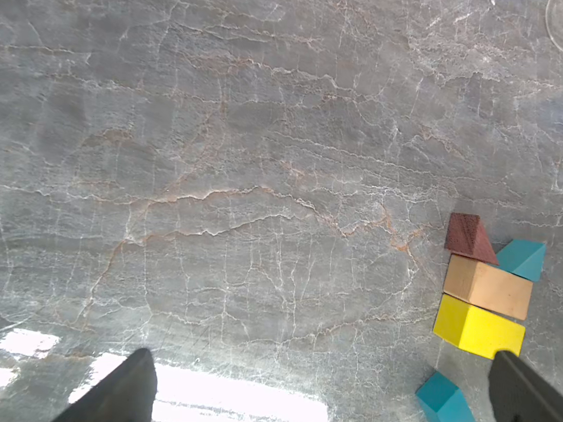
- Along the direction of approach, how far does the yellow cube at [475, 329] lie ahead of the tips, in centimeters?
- About 11.0 cm.
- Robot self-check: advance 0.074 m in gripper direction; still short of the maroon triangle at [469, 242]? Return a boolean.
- True
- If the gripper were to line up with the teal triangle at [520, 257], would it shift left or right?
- Right.
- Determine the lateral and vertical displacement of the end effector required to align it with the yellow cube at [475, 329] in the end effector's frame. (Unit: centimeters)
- 11.2 cm right, then 11.6 cm down.
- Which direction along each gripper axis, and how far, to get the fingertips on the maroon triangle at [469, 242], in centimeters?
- 11.0 cm right, then 6.7 cm down, then 14.2 cm forward.
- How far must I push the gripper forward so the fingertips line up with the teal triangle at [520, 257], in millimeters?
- About 155 mm.
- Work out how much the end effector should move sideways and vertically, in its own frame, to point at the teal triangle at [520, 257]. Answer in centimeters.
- 16.1 cm right, then 9.1 cm down.
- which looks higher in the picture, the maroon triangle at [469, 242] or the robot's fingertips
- The maroon triangle at [469, 242].
